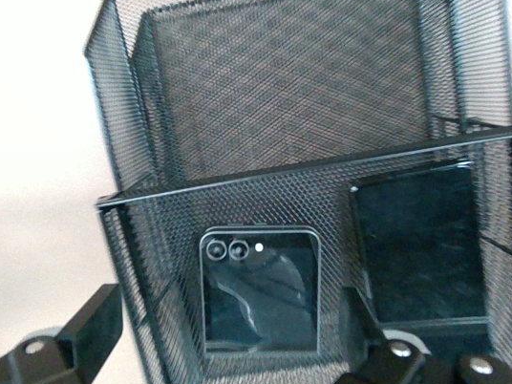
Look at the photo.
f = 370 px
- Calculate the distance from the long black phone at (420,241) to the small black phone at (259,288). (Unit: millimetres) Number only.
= 100
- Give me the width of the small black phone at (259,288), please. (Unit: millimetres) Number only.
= 70
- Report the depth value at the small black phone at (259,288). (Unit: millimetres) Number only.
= 223
